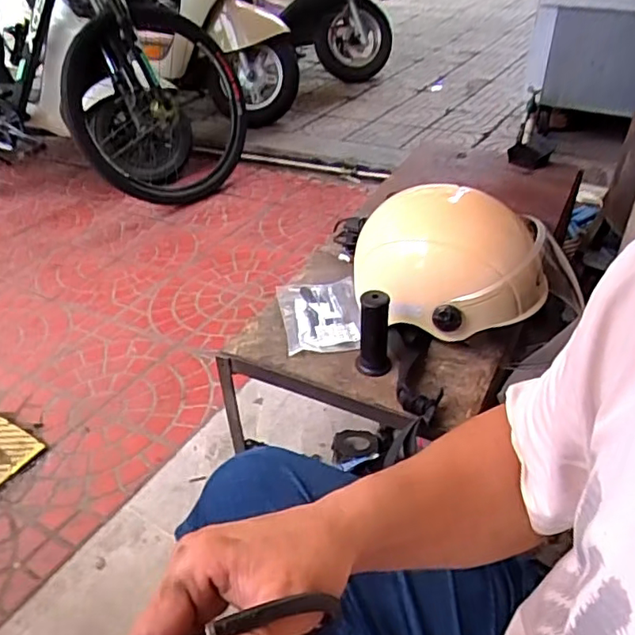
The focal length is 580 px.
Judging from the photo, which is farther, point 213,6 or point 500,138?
point 213,6

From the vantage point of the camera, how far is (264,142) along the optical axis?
7.951ft

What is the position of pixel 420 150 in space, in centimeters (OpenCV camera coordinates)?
(23.9, -38.5, 134.1)

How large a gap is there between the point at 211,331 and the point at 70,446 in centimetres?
42.7

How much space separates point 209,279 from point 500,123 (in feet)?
4.862

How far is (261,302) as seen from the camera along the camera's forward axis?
1.502m

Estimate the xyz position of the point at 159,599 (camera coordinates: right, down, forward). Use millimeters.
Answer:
(-81, 144, 296)

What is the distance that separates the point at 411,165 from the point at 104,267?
3.295 feet

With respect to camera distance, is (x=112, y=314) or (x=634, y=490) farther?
(x=112, y=314)

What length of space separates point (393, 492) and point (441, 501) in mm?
46

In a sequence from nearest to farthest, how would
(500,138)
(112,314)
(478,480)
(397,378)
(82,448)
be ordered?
(478,480), (397,378), (82,448), (112,314), (500,138)

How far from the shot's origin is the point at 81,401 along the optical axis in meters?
1.265

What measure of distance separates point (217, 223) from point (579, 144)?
119.3 centimetres

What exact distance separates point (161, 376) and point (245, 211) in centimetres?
84.6

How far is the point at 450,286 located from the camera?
0.734 metres

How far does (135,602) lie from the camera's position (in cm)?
88.5

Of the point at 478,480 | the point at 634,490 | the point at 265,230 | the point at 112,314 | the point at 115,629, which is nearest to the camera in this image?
the point at 634,490

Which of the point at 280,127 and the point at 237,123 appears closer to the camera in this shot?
the point at 237,123

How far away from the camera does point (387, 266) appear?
762mm

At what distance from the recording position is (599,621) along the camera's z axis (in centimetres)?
28.6

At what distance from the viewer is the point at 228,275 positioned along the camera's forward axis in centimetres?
167.3

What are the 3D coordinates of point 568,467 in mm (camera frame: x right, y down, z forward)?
(162, 97, 375)

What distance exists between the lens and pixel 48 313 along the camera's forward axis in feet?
5.227
